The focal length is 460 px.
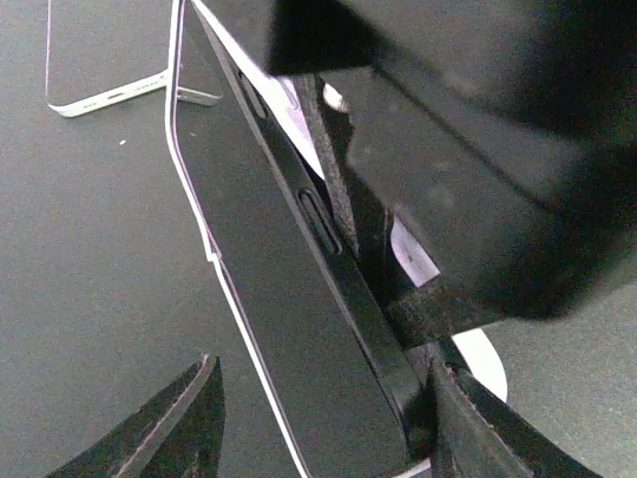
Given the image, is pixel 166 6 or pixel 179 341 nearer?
pixel 179 341

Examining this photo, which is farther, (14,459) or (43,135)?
(43,135)

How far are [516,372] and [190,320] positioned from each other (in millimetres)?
111

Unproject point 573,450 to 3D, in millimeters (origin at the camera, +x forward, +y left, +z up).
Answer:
(130, -72, -59)

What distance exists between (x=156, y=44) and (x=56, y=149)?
0.222 ft

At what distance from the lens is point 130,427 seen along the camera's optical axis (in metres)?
0.068

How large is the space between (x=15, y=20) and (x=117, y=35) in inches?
3.07

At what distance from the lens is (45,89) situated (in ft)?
0.751

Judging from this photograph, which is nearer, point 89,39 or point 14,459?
point 14,459

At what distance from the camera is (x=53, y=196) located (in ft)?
0.670

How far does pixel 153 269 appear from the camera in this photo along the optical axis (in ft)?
0.592

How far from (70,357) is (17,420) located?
0.029 m

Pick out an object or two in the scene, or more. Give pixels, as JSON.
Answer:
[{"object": "phone", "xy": [286, 332]}]

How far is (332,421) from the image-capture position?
0.363 ft

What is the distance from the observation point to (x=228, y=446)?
152mm

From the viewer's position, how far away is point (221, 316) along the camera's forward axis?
16.7 cm

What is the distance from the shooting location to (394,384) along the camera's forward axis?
0.088 m

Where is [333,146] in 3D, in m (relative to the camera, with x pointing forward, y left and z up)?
(0.080, -0.003, 0.016)
